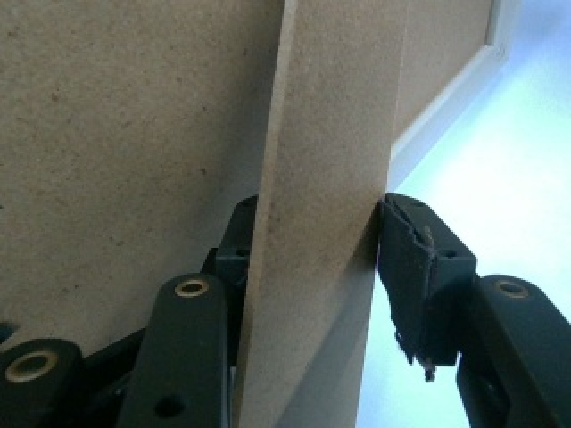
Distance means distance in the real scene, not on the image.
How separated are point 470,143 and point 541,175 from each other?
3.7cm

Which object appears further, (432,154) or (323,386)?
(432,154)

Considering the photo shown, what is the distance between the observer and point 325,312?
8.3 centimetres

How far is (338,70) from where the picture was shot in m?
0.079

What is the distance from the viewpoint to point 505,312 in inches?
2.43

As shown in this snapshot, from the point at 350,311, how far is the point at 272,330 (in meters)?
0.025

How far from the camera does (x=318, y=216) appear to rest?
78 mm

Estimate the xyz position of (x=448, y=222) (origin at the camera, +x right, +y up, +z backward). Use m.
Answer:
(0.075, -0.004, -0.176)

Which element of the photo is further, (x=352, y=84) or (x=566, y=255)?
(x=566, y=255)

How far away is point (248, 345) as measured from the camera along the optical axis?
0.069 m

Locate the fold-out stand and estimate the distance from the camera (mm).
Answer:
(320, 214), 79 mm

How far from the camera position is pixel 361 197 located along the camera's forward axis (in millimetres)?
89

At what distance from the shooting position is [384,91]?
0.094m

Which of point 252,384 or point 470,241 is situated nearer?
point 252,384

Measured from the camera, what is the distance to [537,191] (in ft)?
0.594

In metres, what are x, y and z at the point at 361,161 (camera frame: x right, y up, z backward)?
(0.017, 0.012, -0.089)

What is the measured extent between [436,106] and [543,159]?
0.059 metres

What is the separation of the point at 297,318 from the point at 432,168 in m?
0.136
